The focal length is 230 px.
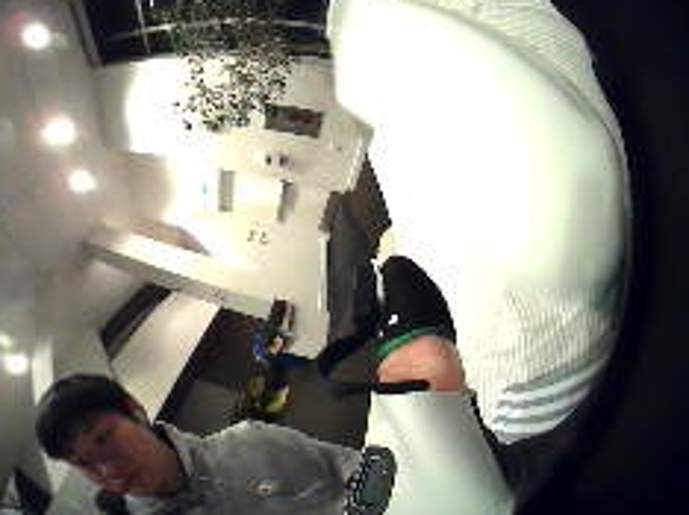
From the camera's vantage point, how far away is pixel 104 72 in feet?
3.900

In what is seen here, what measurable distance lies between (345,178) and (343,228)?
2.351ft

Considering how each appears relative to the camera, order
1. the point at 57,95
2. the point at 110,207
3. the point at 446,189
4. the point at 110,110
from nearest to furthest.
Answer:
the point at 446,189, the point at 57,95, the point at 110,110, the point at 110,207

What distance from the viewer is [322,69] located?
2.005 metres

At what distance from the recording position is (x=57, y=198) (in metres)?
1.309

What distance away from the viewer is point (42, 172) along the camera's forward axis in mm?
946

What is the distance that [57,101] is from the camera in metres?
0.770

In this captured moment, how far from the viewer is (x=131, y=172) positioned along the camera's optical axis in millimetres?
2553

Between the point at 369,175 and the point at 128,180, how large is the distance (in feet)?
13.681

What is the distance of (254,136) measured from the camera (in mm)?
2401

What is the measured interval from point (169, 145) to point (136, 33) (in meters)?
1.703

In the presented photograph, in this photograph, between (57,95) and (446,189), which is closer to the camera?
(446,189)

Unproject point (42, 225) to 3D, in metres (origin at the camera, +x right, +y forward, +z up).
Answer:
(-3.857, 1.153, 0.278)

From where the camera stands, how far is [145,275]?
8.251 feet

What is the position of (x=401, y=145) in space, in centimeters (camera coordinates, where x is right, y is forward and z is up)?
(12.8, 44.3, 21.3)

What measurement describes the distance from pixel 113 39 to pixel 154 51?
2.409 feet

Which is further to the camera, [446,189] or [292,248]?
[292,248]

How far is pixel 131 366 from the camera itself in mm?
2530

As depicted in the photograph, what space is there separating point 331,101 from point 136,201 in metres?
3.942

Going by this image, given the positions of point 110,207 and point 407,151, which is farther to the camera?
point 110,207

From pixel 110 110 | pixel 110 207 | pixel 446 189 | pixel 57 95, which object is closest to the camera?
pixel 446 189

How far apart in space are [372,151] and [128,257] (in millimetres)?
3567

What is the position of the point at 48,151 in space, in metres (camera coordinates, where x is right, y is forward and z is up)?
(-3.522, 0.935, 1.300)
